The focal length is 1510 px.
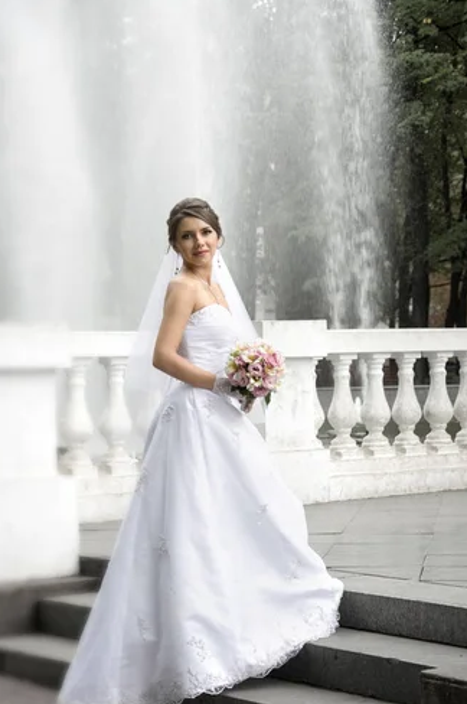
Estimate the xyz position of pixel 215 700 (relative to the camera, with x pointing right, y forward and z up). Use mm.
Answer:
(-74, 6218, -1440)

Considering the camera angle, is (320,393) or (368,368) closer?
(368,368)

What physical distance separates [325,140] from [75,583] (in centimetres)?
1651

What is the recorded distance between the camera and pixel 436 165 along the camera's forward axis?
27904mm

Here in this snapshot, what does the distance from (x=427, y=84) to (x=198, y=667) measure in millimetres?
17479

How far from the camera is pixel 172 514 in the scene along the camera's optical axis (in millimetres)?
6360

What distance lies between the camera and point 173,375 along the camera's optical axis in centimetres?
661

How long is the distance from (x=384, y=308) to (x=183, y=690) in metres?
21.6

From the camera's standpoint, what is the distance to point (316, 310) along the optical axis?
1041 inches

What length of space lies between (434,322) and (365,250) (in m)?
21.8

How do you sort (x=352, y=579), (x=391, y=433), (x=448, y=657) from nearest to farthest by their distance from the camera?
(x=448, y=657) → (x=352, y=579) → (x=391, y=433)

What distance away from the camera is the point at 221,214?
70.5 ft

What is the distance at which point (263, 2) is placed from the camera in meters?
20.5

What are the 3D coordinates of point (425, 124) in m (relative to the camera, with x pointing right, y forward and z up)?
(2.89, 22.77, 3.41)

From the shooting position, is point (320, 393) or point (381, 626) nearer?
point (381, 626)

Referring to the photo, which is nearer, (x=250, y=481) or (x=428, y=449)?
(x=250, y=481)

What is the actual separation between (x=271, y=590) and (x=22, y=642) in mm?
1807

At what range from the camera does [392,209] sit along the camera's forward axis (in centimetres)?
2559

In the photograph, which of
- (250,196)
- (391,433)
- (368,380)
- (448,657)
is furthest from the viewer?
(250,196)

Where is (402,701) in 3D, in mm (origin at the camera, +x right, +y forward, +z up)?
(655, 5819, -1351)

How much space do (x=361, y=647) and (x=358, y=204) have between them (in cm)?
1880

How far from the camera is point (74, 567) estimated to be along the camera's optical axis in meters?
8.14

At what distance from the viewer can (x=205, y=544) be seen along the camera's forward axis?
6.33 m
